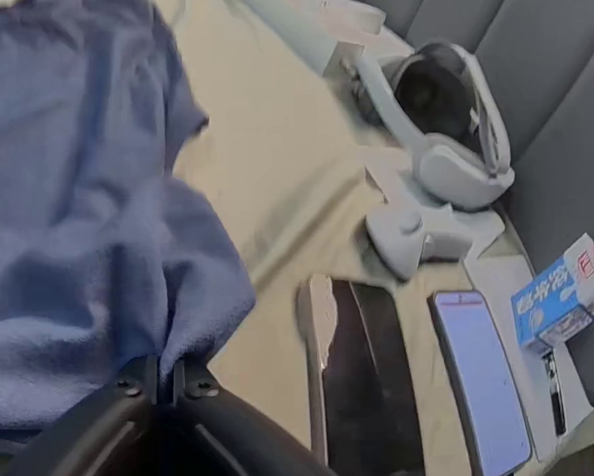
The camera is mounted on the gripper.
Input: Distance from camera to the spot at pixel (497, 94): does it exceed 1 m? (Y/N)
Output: N.
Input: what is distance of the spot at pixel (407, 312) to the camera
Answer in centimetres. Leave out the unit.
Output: 30.3
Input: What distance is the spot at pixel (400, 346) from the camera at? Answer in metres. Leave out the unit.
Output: 0.274
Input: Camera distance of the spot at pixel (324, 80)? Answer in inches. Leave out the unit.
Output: 20.3
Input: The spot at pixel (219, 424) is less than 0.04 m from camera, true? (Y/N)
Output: N.
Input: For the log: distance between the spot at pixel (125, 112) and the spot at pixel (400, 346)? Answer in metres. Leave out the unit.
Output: 0.266
